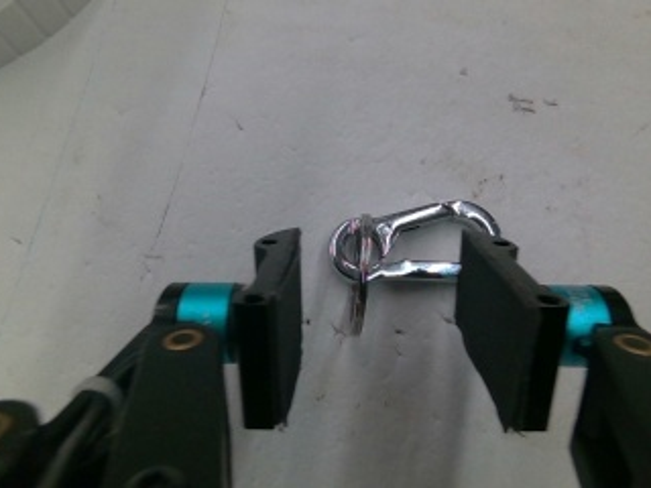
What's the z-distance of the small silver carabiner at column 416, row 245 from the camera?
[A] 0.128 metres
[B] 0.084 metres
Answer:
A
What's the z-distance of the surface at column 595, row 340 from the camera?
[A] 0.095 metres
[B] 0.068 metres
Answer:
B
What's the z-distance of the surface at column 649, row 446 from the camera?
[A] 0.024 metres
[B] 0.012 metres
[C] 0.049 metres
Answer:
C
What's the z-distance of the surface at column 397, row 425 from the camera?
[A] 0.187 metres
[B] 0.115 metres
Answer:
B
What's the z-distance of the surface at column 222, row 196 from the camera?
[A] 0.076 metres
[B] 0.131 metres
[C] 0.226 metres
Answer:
B
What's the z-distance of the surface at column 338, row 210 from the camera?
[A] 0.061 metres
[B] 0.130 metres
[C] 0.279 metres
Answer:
B
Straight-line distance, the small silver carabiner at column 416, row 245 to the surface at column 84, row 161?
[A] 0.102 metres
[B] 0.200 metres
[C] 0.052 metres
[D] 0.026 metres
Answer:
A
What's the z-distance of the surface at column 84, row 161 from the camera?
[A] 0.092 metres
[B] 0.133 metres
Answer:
B
